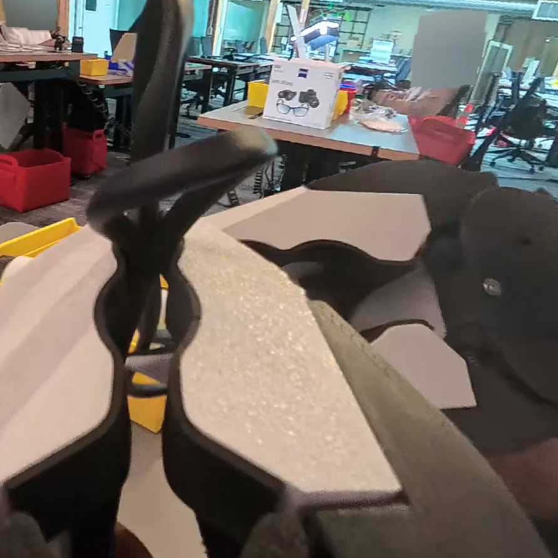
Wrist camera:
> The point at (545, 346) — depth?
183 mm.
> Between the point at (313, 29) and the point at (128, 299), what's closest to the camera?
The point at (128, 299).
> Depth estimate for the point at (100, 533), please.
361 mm.
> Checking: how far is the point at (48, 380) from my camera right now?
72 mm.
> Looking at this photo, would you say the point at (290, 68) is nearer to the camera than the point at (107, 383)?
No.
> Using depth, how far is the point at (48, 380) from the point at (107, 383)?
9 mm.
